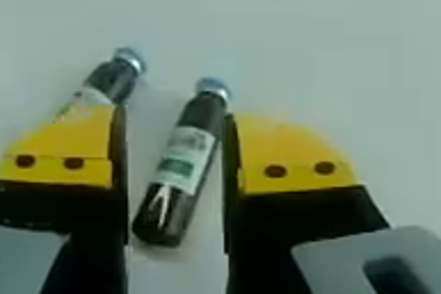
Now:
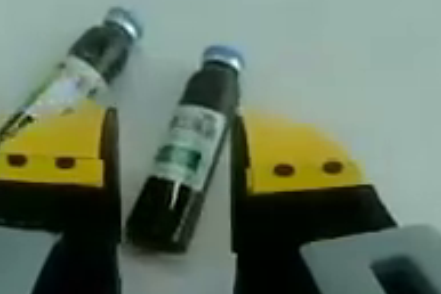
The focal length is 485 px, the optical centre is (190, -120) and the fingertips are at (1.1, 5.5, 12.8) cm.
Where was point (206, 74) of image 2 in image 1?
[199, 102]
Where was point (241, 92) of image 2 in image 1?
[228, 117]
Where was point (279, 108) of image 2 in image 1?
[271, 111]
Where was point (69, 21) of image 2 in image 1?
[76, 59]
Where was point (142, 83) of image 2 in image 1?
[146, 109]
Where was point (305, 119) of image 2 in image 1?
[296, 121]
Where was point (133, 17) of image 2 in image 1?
[138, 54]
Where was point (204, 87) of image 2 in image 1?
[197, 112]
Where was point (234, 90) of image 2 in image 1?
[222, 115]
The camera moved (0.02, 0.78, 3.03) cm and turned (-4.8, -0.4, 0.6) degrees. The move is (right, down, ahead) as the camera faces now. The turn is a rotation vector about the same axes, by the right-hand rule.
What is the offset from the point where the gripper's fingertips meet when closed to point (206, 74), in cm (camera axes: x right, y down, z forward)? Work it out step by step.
Match in image 1: (199, 102)
Lens distortion: too large to triangulate
Depth by eye: about 14.3 cm
Right of the camera: about 0.5 cm
Down from the camera: about 6.1 cm
Offset = (right, down, depth) - fingertips = (0.5, 6.1, 14.3) - (1.1, 5.5, 12.8) = (-0.6, 0.6, 1.5) cm
Between the fingers? no
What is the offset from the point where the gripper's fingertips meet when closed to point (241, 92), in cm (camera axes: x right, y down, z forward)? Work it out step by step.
Match in image 1: (228, 117)
Lens distortion: too large to triangulate
Depth by eye: about 15.2 cm
Right of the camera: about 1.7 cm
Down from the camera: about 7.2 cm
Offset = (right, down, depth) - fingertips = (1.7, 7.2, 15.2) - (1.1, 5.5, 12.8) = (0.6, 1.7, 2.4) cm
Between the fingers? no
